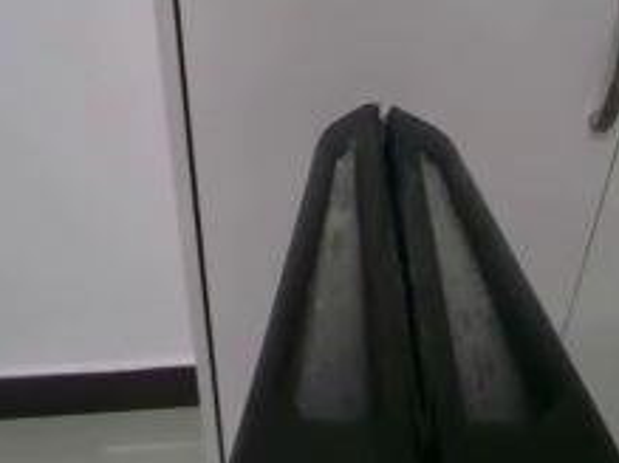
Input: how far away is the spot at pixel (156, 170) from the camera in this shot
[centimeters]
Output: 77.5 cm
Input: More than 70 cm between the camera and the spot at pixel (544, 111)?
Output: nope
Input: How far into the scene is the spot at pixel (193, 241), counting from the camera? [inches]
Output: 18.4 in
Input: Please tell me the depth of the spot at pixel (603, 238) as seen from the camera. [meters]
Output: 0.521 m
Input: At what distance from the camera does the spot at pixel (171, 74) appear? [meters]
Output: 0.395 m
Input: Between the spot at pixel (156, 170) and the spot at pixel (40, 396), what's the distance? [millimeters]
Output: 324 mm
